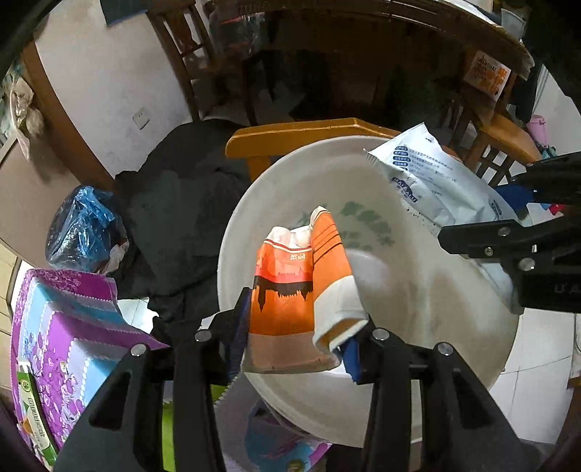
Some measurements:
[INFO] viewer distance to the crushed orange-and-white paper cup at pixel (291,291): 0.115 m
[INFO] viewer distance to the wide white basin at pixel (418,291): 0.297 m
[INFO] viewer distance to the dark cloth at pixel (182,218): 0.632 m
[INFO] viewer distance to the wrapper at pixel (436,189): 0.109 m
